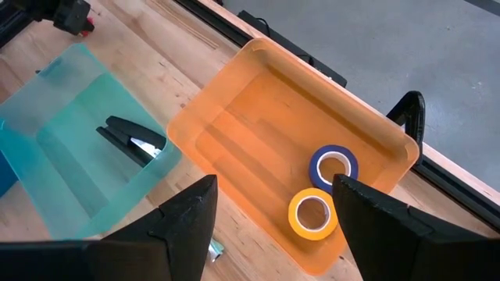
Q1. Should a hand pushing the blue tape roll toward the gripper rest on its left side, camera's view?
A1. No.

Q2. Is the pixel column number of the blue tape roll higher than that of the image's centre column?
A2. Yes.

